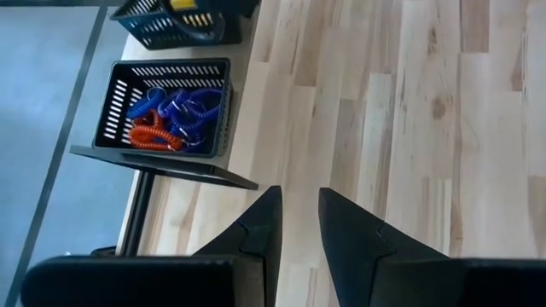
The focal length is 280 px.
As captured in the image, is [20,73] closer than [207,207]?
No

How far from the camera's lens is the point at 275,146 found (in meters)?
0.48

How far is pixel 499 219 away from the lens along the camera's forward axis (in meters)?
0.38

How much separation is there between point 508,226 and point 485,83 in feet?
0.70

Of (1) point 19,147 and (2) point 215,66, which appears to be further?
(1) point 19,147

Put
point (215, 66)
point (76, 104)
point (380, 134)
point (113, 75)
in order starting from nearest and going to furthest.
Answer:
point (215, 66)
point (113, 75)
point (380, 134)
point (76, 104)

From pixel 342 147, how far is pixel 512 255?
0.889ft

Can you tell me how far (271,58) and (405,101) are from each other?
0.811 ft

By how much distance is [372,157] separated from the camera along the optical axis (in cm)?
43.8

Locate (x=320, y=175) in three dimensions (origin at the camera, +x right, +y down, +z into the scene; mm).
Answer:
(74, 31, 450)

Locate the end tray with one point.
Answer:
[217,107]

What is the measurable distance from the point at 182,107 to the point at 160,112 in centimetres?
2.6

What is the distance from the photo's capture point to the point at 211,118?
0.33 m

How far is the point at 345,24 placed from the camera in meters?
0.50

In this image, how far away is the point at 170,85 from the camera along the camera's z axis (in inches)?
13.94

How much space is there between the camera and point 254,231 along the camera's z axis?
2.72 inches

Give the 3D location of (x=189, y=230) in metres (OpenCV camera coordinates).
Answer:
(-0.147, 0.129, 0.477)

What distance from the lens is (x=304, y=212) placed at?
44.3cm
